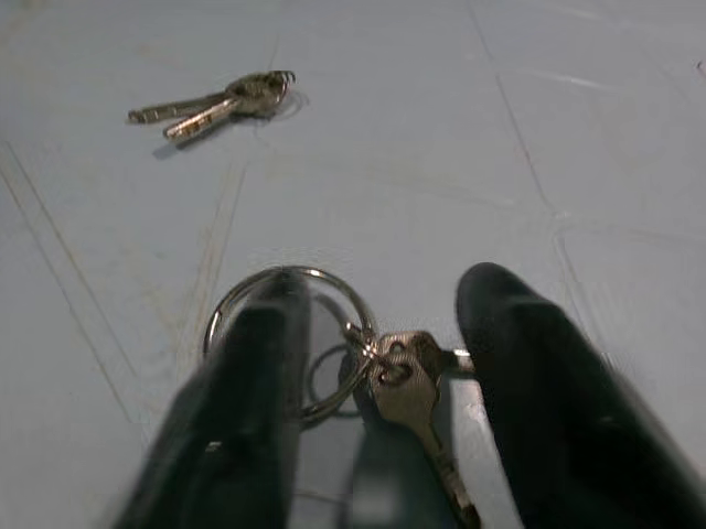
> The spot at (277, 108) or the key at (405, 389): which one is nearer the camera?
the key at (405, 389)
> Let me know the depth of the spot at (506, 79).
21.8 centimeters
> Estimate the extra distance from the camera to the spot at (325, 138) compared with the spot at (670, 330).
4.1 centimeters
> which of the spot at (463, 151) and the spot at (99, 384) does the camera see from farther away
the spot at (463, 151)
> Checking: how far is the spot at (290, 119) from my camera right now?
17.9 centimeters
